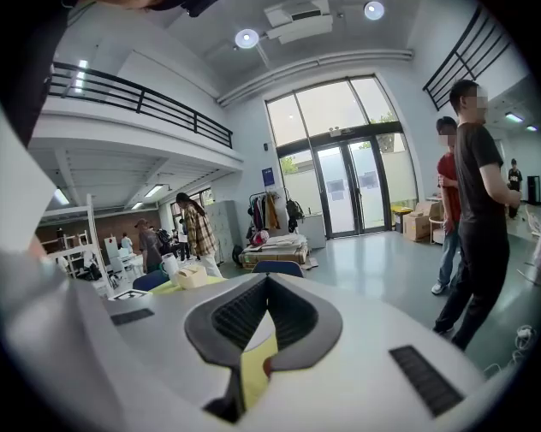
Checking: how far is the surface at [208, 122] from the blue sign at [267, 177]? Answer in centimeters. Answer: 216.8 centimeters.
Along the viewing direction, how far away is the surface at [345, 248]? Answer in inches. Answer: 95.1 inches.
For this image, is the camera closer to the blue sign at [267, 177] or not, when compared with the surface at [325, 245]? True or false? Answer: False.
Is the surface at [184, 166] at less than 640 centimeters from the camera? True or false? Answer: True.
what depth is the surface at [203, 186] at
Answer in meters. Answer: 4.332 meters.
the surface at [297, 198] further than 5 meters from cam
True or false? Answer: False.
